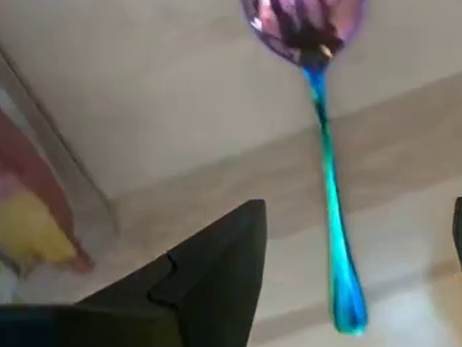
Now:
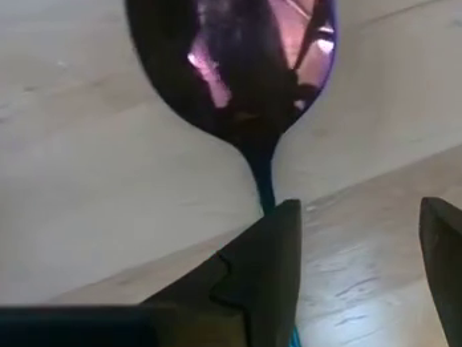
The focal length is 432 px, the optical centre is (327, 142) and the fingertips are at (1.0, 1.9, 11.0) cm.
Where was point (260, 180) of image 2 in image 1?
[316, 94]
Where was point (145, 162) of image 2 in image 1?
[241, 80]
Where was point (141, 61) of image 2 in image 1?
[243, 7]
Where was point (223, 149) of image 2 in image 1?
[291, 72]
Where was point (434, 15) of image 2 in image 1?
out of view
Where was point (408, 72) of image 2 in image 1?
[421, 16]
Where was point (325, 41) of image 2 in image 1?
out of view
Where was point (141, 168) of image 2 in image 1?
[238, 84]
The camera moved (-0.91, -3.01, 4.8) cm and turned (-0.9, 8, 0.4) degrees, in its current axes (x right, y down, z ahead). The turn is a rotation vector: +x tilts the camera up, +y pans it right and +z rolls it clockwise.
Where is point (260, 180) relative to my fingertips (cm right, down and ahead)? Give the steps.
In image 1: (316, 94)
Lens distortion: small
Without the rotation = (316, 94) rotated by (0.9, -8, -0.4) degrees = (255, 87)
Disparity in y = 87 - 180 = -93 px
Pixels from centre = 87 - 142 = -55 px
Depth = (focal length * move down - pixels from centre * move ahead) / disparity = (432 * (-3.01) - (-55) * 4.8) / (-93) = (-1300.32 - (-264)) / (-93) = -1036.32 / (-93) = 11.1 cm
Right of the camera = (x - centre x) * depth / focal length = (260 - 327) * 11.1 / 432 = -1.7 cm
Down from the camera = (y - centre y) * depth / focal length = (180 - 142) * 11.1 / 432 = 1.0 cm
From the fingertips = (right, down, depth) - fingertips = (-1.7, 1.0, 11.1) - (1.0, 1.9, 11.0) = (-2.7, -0.9, 0.1) cm
If I closed now, would that point be between the fingertips? maybe
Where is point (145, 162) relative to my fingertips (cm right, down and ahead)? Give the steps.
In image 1: (241, 80)
Lens distortion: small
Without the rotation = (241, 80) rotated by (0.9, -8, -0.4) degrees = (175, 71)
Disparity in y = 71 - 162 = -91 px
Pixels from centre = 71 - 142 = -71 px
Depth = (focal length * move down - pixels from centre * move ahead) / disparity = (432 * (-3.01) - (-71) * 4.8) / (-91) = (-1300.32 - (-340.8)) / (-91) = -959.52 / (-91) = 10.5 cm
Right of the camera = (x - centre x) * depth / focal length = (145 - 327) * 10.5 / 432 = -4.4 cm
Down from the camera = (y - centre y) * depth / focal length = (162 - 142) * 10.5 / 432 = 0.5 cm
From the fingertips = (right, down, depth) - fingertips = (-4.4, 0.5, 10.5) - (1.0, 1.9, 11.0) = (-5.4, -1.4, -0.5) cm
If I closed now, would that point be between the fingertips? no
